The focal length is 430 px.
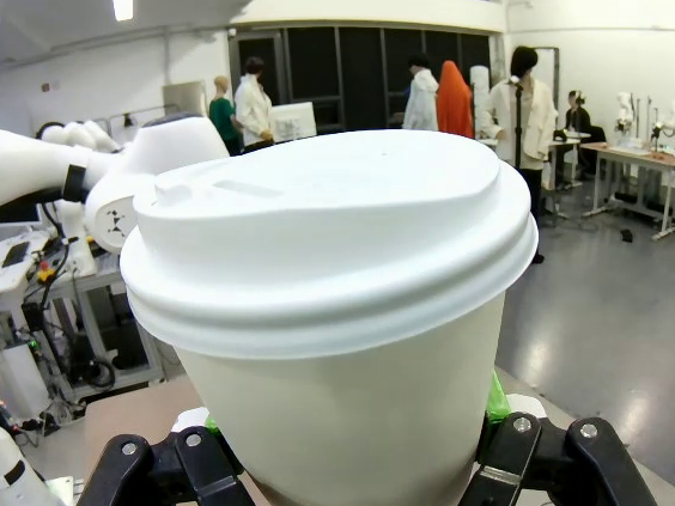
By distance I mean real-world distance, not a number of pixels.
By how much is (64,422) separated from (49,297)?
0.937m

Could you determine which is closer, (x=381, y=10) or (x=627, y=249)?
(x=627, y=249)

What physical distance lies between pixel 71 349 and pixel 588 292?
11.682ft

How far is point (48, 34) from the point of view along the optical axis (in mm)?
3746

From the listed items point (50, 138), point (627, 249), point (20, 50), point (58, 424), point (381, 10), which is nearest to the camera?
point (50, 138)

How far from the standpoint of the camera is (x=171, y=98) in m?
5.650

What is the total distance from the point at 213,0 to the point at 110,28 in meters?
1.460

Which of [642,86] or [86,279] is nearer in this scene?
[86,279]

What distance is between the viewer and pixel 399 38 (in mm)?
6889

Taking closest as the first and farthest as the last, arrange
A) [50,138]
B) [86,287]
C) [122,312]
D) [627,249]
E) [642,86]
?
[50,138] → [86,287] → [122,312] → [627,249] → [642,86]

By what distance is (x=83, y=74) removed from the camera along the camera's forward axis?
5.033 metres

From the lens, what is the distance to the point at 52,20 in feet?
10.869

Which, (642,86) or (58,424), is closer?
(58,424)

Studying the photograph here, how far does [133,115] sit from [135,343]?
4.083 meters

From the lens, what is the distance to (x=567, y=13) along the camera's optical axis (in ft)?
18.952

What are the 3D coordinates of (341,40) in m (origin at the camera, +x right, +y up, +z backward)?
(0.049, 3.447, -6.491)

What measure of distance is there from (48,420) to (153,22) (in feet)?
15.715

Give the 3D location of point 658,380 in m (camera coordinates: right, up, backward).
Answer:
(1.743, -0.699, -1.841)

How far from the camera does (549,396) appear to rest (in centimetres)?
193.6

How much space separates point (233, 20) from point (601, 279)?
571.3cm

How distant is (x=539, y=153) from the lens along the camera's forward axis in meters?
2.988

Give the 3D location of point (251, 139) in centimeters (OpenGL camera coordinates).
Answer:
(-83.9, 110.8, -411.1)

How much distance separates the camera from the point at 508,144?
3026 millimetres
